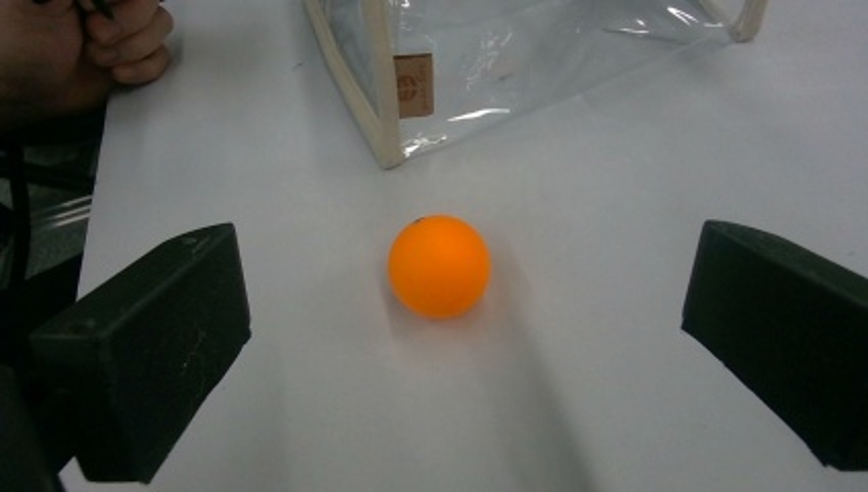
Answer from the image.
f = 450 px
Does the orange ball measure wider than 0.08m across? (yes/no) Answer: no
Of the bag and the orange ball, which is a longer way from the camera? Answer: the bag
